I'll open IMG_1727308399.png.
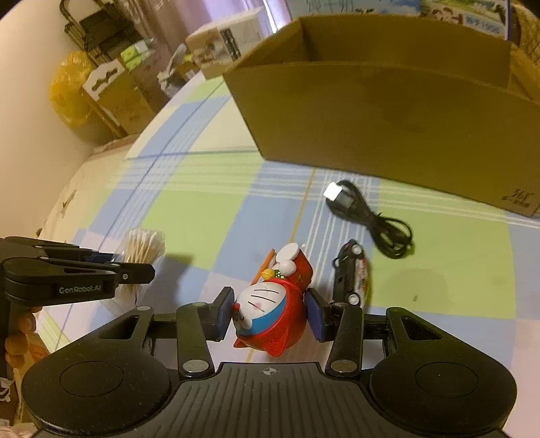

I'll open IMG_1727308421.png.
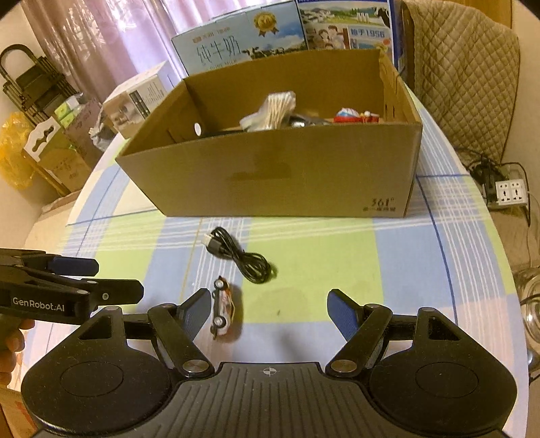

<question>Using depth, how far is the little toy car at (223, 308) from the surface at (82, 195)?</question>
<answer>53.3 centimetres</answer>
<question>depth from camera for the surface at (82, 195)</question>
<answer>50.5 centimetres</answer>
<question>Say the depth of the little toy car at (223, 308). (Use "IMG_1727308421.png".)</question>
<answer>23.3 centimetres</answer>
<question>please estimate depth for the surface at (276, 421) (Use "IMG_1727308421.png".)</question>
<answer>4.0 centimetres</answer>
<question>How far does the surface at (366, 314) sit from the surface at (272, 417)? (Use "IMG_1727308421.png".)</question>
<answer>6.4 centimetres</answer>
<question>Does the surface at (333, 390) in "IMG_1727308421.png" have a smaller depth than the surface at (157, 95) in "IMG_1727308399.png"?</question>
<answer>yes</answer>
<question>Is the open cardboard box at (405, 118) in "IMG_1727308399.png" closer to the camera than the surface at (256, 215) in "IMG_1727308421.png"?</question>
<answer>yes</answer>
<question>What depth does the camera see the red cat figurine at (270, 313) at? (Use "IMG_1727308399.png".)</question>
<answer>11.6 centimetres</answer>
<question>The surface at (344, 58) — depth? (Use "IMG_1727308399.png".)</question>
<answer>31.6 centimetres</answer>
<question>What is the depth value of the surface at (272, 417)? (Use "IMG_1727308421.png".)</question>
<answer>4.1 centimetres</answer>
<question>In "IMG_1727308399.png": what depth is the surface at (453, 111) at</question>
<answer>13.5 centimetres</answer>
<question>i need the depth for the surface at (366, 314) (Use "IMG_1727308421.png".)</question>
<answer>9.2 centimetres</answer>
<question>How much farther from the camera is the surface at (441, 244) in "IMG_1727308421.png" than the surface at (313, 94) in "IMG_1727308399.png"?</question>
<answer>4.0 centimetres</answer>
